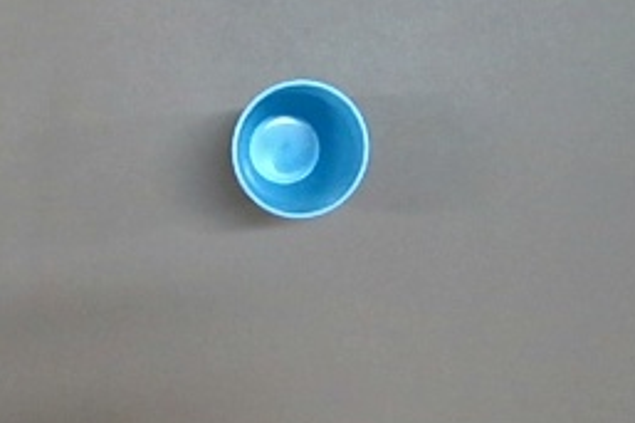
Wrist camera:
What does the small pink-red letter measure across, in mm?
No small pink-red letter in this image
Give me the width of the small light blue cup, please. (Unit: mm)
88mm
